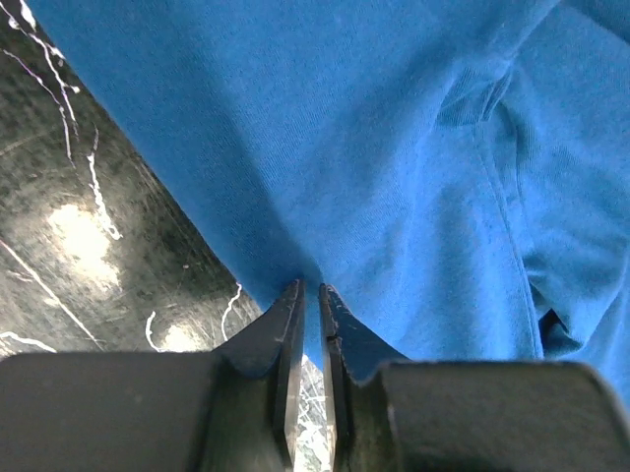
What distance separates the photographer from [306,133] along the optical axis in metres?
0.120

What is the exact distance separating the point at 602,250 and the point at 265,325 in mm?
184

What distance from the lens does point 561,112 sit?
146 mm

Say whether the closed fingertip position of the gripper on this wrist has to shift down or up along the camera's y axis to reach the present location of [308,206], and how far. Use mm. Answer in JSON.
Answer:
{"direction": "up", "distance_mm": 30}

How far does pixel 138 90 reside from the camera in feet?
0.337

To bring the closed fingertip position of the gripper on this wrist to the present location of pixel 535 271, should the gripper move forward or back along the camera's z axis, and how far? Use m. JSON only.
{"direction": "forward", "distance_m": 0.030}

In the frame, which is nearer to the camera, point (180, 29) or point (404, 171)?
point (180, 29)

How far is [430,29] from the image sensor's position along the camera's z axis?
117 millimetres

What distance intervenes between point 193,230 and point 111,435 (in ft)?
0.350

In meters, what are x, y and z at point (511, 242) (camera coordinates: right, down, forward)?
(0.085, 0.001, 0.167)

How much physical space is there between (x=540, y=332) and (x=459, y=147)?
0.119 metres

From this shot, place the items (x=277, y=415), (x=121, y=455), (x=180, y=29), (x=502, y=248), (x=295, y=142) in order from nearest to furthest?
(x=121, y=455)
(x=277, y=415)
(x=180, y=29)
(x=295, y=142)
(x=502, y=248)

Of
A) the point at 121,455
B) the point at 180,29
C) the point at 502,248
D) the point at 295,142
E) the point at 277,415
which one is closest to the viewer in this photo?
the point at 121,455

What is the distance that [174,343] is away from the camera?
145 mm

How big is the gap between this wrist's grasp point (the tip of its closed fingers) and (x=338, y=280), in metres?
0.012

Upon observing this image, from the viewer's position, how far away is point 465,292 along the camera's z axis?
0.540 feet

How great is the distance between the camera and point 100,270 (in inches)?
4.94

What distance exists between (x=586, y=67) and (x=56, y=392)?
0.587 feet

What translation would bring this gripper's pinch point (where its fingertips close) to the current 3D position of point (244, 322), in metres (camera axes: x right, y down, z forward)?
(-0.026, 0.013, 0.002)

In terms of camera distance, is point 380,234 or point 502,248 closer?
point 380,234

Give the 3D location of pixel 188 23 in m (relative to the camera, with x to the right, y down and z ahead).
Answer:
(-0.033, -0.055, 0.097)

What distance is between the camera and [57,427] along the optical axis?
0.099 ft

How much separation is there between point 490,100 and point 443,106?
19mm

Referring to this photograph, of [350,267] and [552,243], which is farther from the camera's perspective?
[552,243]

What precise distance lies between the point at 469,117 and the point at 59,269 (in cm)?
14.8

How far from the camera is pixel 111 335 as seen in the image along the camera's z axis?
0.135 m

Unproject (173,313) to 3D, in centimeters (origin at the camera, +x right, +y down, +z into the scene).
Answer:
(-5.2, 2.7, 14.0)
